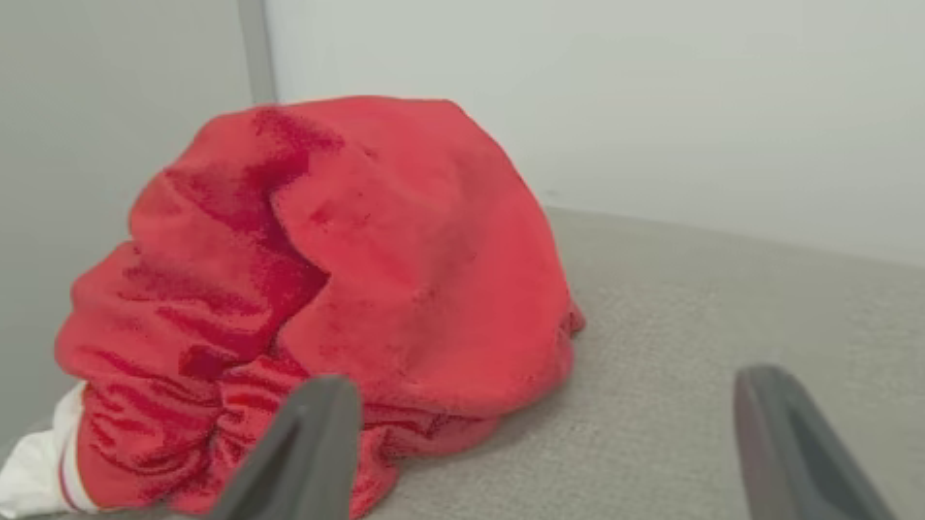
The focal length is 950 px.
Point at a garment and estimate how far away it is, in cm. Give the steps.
Location: (342, 239)
Endpoints: (72, 307), (574, 307)
Span in pixels = 574 − 72 = 502 px
Physical span ≈ 18.0 cm
Distance = focal length × physical span / span in pixels = 950 × 18.0 / 502 = 34.1 cm
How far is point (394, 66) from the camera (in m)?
0.81
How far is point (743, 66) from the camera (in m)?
0.70
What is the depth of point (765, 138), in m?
0.72
